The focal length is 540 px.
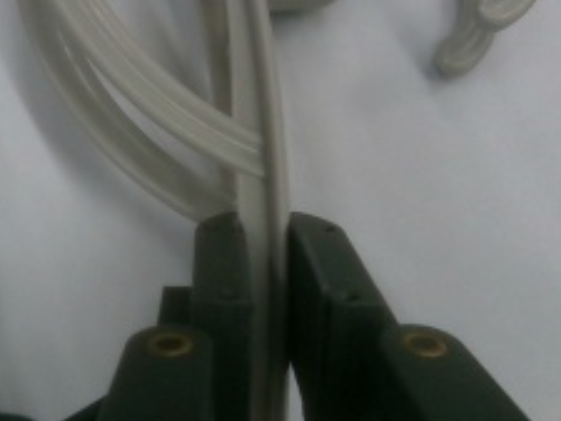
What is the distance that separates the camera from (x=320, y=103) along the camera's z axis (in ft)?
0.51

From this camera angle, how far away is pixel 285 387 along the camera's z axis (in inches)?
3.56

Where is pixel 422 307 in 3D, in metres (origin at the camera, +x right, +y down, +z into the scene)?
(0.038, 0.026, 0.152)

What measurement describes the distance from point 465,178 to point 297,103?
0.175 feet

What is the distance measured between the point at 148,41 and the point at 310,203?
6.0 centimetres

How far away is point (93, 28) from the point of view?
8.5 cm

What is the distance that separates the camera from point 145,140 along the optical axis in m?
0.10

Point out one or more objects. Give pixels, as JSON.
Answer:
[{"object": "hanger", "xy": [268, 145]}]

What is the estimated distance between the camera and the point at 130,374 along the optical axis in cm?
5.9

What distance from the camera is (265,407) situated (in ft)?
0.29

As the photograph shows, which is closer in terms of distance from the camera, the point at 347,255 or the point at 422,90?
the point at 347,255

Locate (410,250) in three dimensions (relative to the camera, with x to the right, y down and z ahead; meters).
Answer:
(0.035, 0.011, 0.154)

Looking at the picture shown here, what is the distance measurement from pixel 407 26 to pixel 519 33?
0.04m

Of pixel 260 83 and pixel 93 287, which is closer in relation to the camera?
pixel 260 83

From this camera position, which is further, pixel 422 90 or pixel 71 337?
pixel 422 90

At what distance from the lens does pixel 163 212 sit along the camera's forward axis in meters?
0.13

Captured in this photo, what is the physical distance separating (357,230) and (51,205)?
0.08 metres

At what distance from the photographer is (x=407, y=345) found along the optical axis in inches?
2.74
